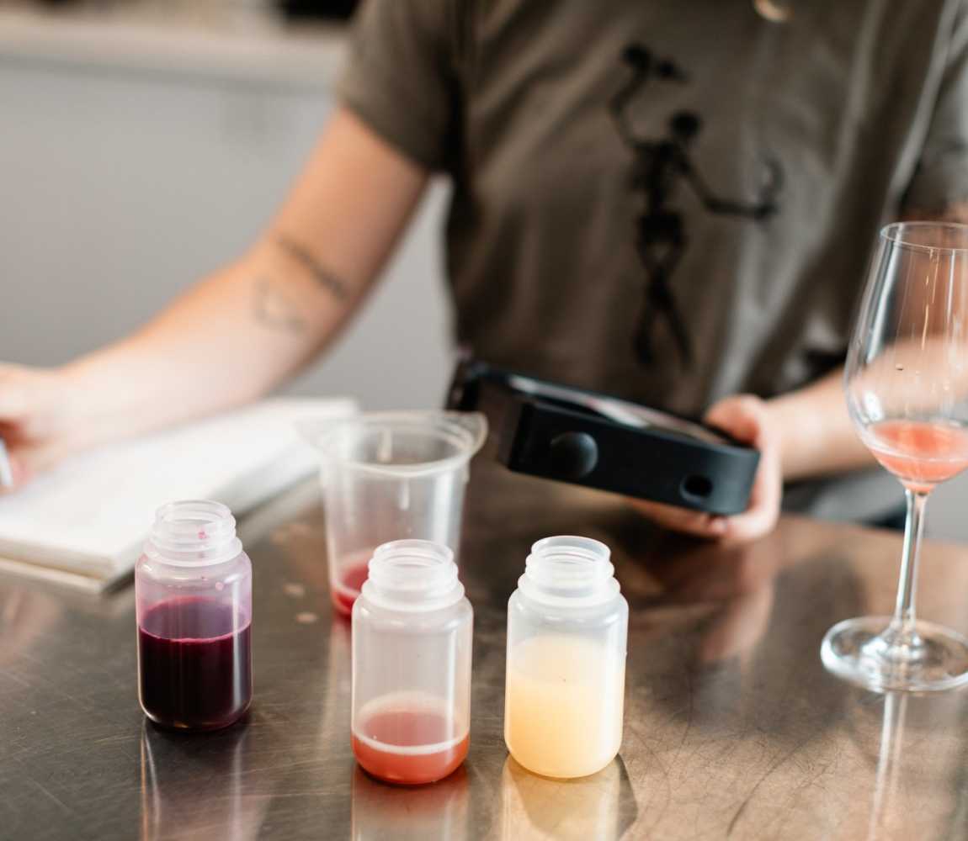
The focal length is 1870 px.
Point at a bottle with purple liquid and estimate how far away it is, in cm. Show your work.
Location: (194, 619)
Edge pixels: (193, 500), (194, 729)
Size in the image = sqrt((194 - 193)^2 + (729 - 500)^2) = 229 px
Real size ≈ 9.4 cm
Depth = focal length * real size / size in the image = 1870 * 9.4 / 229 = 76.8 cm
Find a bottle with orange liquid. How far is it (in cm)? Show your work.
Location: (411, 664)
Edge pixels: (408, 784), (412, 541)
Size in the image = sqrt((412 - 408)^2 + (784 - 541)^2) = 243 px
Real size ≈ 9.7 cm
Depth = focal length * real size / size in the image = 1870 * 9.7 / 243 = 74.6 cm
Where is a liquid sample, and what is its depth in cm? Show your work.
Location: (563, 705)
Edge pixels: (562, 634), (565, 777)
Size in the image = sqrt((565 - 562)^2 + (777 - 634)^2) = 143 px
Real size ≈ 5.7 cm
Depth = focal length * real size / size in the image = 1870 * 5.7 / 143 = 74.5 cm
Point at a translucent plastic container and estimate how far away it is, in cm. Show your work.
Location: (566, 660)
Edge pixels: (561, 776), (570, 536)
Size in the image = sqrt((570 - 561)^2 + (776 - 536)^2) = 240 px
Real size ≈ 9.6 cm
Depth = focal length * real size / size in the image = 1870 * 9.6 / 240 = 74.8 cm
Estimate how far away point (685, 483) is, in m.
0.933
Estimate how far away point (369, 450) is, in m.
0.956
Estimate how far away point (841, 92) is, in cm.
117.5
